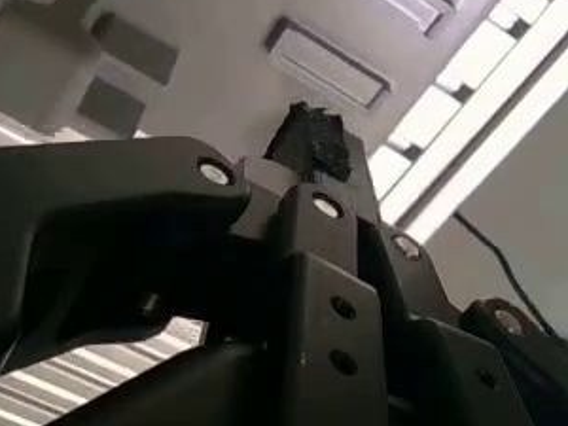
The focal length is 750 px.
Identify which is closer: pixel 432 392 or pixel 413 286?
pixel 432 392

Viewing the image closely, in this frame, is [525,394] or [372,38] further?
[372,38]

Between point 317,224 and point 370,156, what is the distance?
26.4 cm

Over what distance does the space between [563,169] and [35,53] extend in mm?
1242

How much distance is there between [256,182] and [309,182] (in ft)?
0.040

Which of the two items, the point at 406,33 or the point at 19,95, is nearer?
the point at 19,95

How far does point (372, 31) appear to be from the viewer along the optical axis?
33.3 centimetres

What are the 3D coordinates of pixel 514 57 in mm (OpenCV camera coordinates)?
(109, -74, 350)

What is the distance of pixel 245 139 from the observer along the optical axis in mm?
367

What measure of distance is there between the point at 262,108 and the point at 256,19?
0.044 metres

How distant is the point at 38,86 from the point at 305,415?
0.157 meters

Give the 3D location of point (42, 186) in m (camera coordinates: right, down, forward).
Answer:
(-0.028, -0.003, 0.088)

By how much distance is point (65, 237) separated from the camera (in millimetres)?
89

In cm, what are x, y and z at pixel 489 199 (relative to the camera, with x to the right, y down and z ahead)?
(37.0, -2.5, 134.5)

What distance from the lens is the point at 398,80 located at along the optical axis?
346mm

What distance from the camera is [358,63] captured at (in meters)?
0.341

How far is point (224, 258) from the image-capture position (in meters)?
0.110

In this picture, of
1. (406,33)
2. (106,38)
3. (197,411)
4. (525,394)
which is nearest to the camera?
(197,411)

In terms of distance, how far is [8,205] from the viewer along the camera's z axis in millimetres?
83

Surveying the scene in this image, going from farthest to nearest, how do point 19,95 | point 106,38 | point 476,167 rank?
point 476,167 → point 106,38 → point 19,95

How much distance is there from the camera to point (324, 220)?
0.376ft

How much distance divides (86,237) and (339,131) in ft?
0.249

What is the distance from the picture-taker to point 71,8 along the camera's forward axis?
21.4cm
